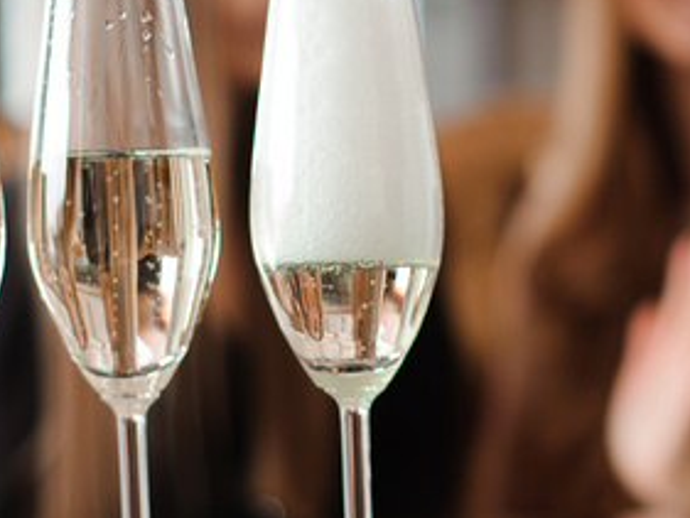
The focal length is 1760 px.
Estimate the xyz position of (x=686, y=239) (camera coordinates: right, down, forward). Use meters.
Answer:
(0.42, -0.02, 2.12)

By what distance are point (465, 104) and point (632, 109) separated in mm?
919

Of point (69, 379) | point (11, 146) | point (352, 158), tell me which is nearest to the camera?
point (352, 158)

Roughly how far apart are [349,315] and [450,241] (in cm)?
155

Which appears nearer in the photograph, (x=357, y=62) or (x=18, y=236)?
(x=357, y=62)

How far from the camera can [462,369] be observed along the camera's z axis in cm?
209

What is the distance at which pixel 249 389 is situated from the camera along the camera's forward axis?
2.02m

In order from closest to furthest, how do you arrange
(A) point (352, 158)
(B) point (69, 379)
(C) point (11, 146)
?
1. (A) point (352, 158)
2. (B) point (69, 379)
3. (C) point (11, 146)

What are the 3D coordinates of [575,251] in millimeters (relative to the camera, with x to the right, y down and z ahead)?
(280, -9, 2120)

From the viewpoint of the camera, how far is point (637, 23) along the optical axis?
2120mm

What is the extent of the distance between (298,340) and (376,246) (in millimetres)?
44

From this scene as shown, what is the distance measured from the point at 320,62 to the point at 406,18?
3 centimetres

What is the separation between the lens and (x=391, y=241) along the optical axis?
55 cm

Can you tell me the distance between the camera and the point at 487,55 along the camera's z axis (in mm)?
3057

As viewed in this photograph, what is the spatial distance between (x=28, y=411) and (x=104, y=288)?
5.05 feet

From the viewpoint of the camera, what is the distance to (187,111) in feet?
1.89

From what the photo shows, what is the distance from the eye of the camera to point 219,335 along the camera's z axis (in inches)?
79.4

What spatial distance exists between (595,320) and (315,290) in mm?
1604

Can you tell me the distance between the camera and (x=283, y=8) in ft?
1.85

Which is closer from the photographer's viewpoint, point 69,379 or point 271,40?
point 271,40

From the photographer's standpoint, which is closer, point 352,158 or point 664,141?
point 352,158

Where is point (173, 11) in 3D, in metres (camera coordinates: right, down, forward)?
(-0.06, -0.08, 0.58)

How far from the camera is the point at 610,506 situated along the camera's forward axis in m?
2.11
